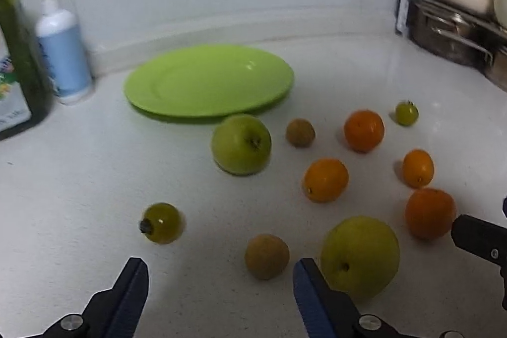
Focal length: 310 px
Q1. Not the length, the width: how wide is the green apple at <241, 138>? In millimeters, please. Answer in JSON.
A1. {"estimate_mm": 50}

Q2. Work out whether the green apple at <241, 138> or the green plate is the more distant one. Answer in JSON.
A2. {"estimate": "green plate"}

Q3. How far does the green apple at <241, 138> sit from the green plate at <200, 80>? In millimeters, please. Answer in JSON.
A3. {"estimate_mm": 201}

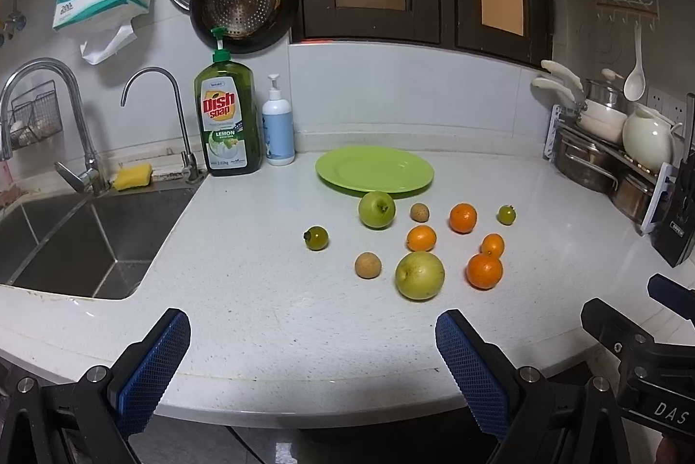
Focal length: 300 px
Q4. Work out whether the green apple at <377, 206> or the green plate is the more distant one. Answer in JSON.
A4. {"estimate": "green plate"}

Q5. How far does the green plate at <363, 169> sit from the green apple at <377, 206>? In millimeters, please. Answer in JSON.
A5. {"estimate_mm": 203}

